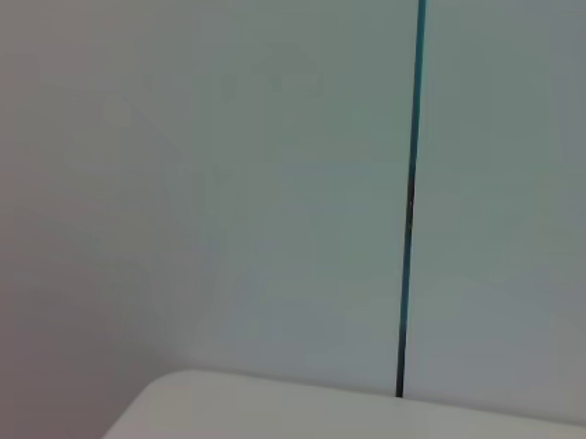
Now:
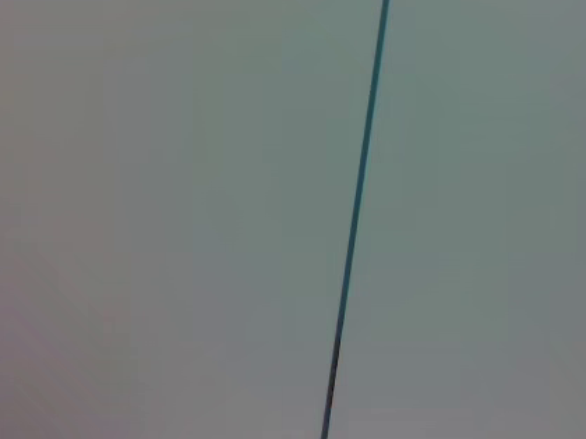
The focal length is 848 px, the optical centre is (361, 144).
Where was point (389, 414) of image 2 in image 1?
[475, 250]
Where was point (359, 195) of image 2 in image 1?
[423, 15]
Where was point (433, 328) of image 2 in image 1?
[518, 157]
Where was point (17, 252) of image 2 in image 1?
[52, 109]
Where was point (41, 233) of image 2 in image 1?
[73, 86]
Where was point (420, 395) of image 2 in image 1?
[508, 228]
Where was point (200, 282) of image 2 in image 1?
[254, 126]
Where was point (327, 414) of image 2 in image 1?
[407, 254]
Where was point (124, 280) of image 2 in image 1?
[172, 131]
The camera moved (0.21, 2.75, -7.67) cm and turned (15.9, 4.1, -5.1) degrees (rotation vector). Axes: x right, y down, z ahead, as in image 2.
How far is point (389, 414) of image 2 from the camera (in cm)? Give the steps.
Same point in image 1: (475, 250)
Lens distortion: small
Corrected for the turn = (475, 250) rotated by (-15.9, -4.1, 5.1) degrees = (398, 511)
Disparity in y = 511 - 414 = 97 px
Pixels from centre = 511 - 144 = 367 px
Depth = (focal length * move down - pixels from centre * move ahead) / disparity = (848 * 2.75 - 367 * (-7.67)) / 97 = (2332 - (-2814.89)) / 97 = 5146.89 / 97 = 53.1 cm
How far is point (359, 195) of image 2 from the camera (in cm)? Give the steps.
Same point in image 1: (423, 15)
Lens distortion: small
Corrected for the turn = (423, 15) rotated by (-15.9, -4.1, 5.1) degrees = (362, 255)
Disparity in y = 255 - 195 = 60 px
Pixels from centre = 255 - 144 = 111 px
Depth = (focal length * move down - pixels from centre * move ahead) / disparity = (848 * 2.75 - 111 * (-7.67)) / 60 = (2332 - (-851.37)) / 60 = 3183.37 / 60 = 53.1 cm
